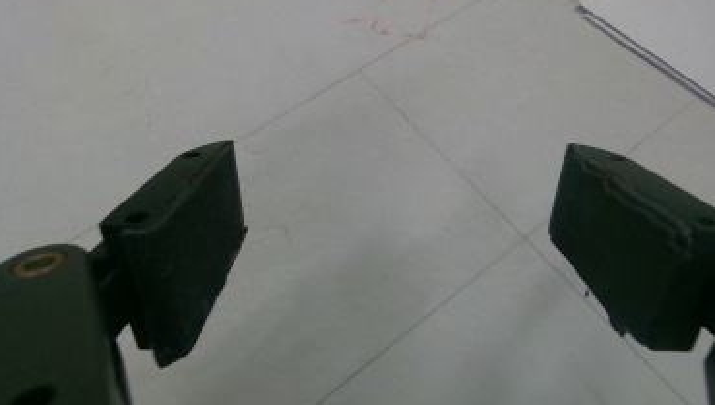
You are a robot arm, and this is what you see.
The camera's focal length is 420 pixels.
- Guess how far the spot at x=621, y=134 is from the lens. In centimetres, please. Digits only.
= 15.1
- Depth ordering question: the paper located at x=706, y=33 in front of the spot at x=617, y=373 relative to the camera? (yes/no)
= No
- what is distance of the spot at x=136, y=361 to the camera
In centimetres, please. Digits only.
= 12.5
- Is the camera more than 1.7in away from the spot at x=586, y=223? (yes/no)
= Yes
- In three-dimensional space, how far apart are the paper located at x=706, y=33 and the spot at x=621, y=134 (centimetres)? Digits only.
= 6.4
